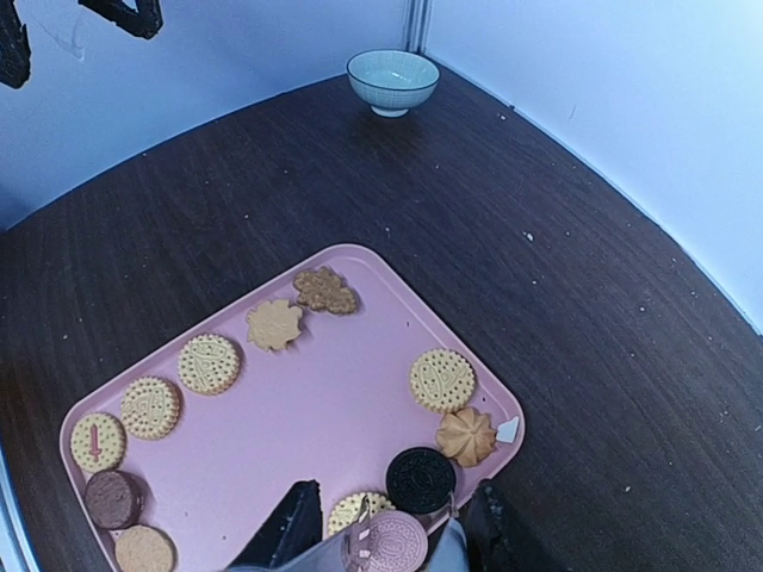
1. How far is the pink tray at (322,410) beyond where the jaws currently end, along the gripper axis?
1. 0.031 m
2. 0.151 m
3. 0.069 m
2
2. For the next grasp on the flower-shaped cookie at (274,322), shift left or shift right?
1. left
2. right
1
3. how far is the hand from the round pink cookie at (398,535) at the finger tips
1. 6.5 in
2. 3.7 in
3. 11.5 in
1
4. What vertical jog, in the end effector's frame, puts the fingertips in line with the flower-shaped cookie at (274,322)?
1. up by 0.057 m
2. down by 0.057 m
2
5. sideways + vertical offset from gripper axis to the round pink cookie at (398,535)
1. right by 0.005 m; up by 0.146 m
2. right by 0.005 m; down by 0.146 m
2
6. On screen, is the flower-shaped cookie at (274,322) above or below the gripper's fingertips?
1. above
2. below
1
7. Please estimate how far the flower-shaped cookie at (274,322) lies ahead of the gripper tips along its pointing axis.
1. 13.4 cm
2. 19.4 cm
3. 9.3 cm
2
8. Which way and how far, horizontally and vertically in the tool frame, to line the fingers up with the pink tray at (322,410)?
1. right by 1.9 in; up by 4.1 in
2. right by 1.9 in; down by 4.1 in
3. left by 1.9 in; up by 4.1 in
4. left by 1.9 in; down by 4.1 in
4
